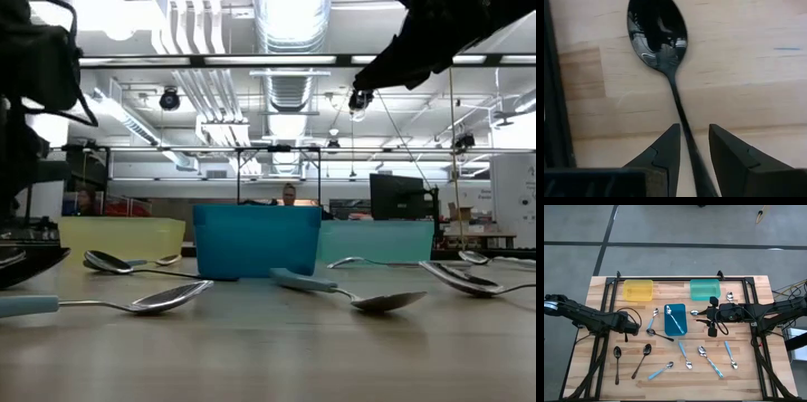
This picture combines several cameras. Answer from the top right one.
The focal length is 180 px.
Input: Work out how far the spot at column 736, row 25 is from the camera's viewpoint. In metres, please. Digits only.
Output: 0.122
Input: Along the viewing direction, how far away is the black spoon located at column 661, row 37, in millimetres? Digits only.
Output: 122
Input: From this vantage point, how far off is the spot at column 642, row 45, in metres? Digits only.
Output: 0.123
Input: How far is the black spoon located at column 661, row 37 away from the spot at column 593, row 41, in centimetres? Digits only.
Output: 5.1
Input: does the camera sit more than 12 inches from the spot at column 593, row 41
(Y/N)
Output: N
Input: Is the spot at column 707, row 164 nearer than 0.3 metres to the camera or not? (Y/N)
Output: Y
